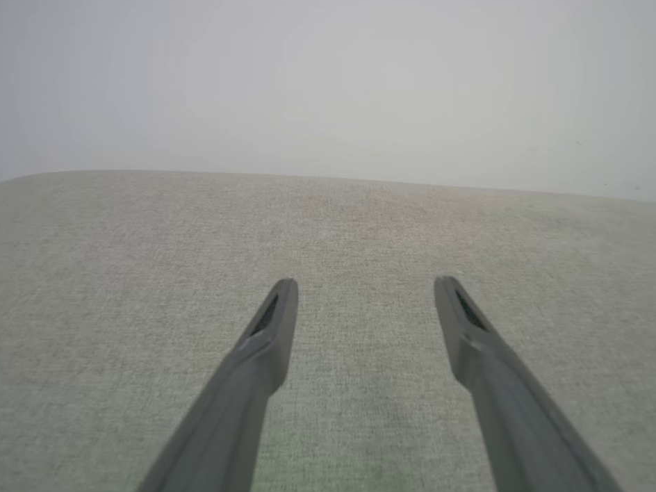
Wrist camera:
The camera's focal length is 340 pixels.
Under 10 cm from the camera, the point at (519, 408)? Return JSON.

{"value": true}

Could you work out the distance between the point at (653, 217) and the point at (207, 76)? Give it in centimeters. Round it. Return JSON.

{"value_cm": 54}

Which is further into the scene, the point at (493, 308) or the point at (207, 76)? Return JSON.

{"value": "point at (207, 76)"}

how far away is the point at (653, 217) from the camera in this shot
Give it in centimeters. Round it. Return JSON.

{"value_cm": 31}

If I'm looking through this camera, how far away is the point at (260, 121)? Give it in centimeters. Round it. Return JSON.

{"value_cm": 48}

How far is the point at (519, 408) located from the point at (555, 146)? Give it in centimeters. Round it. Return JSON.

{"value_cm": 58}

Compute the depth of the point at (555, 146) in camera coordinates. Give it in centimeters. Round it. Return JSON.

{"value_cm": 50}

